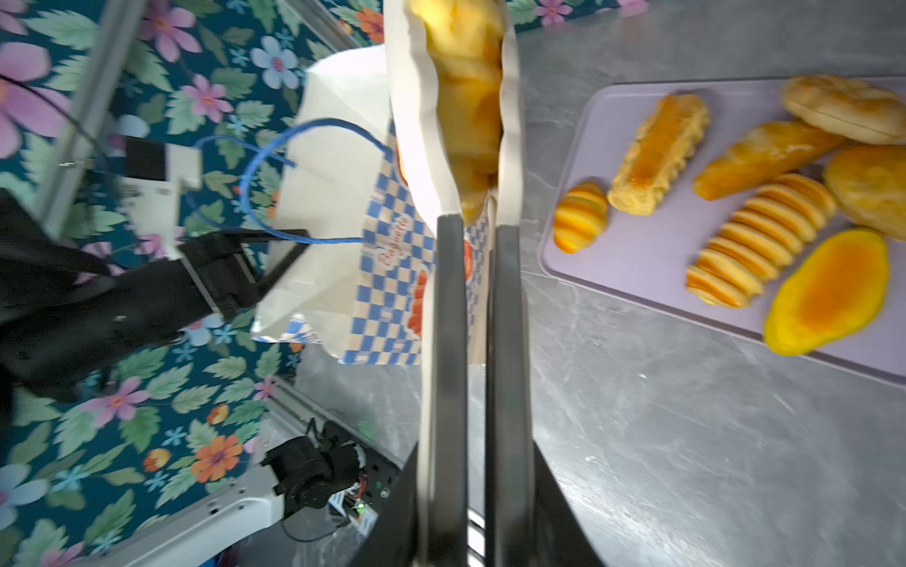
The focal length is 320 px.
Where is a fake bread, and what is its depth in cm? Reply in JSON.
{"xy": [671, 133], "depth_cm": 37.0}
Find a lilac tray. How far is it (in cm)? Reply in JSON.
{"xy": [633, 264], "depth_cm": 40.3}
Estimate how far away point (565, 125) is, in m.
0.49
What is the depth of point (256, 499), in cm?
39.3
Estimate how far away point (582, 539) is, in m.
0.05
